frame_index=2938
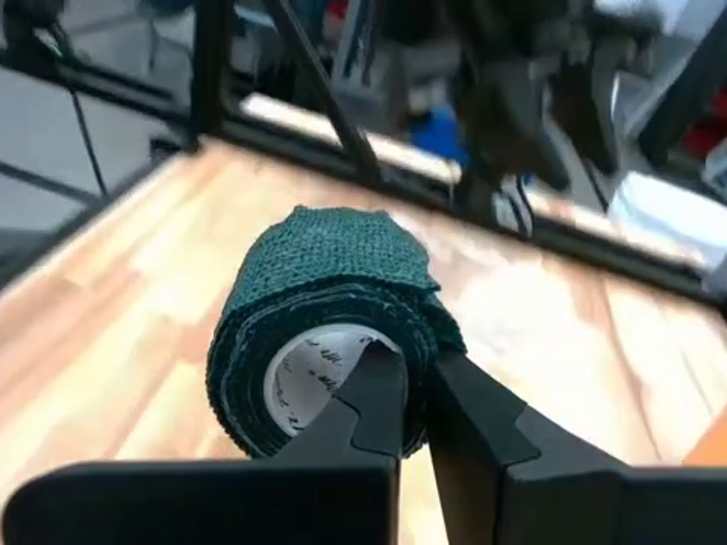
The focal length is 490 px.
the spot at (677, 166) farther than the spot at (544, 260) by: 321.8 cm
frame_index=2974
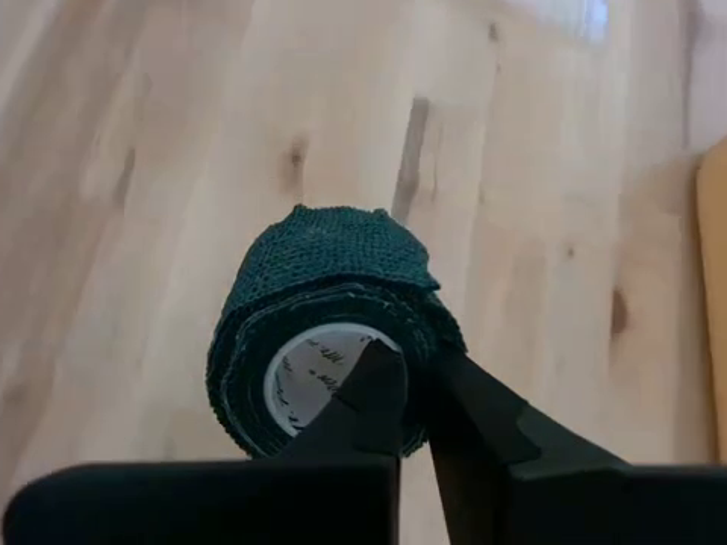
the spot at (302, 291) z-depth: 9.1 cm
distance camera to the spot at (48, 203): 20.2 cm
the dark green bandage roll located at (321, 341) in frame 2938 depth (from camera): 9.2 cm
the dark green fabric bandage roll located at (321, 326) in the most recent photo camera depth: 8.8 cm
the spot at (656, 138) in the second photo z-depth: 29.5 cm
